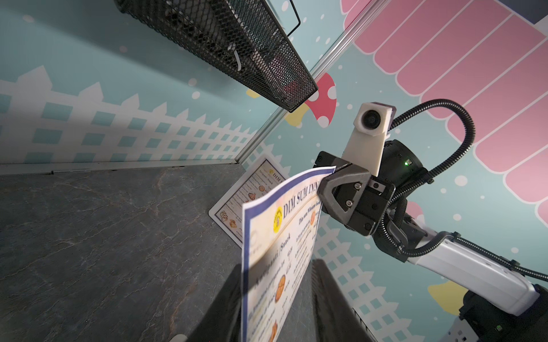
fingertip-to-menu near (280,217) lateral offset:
Right by 0.2 cm.
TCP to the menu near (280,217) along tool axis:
1.4 cm.
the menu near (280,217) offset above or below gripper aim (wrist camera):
Up by 2.2 cm.
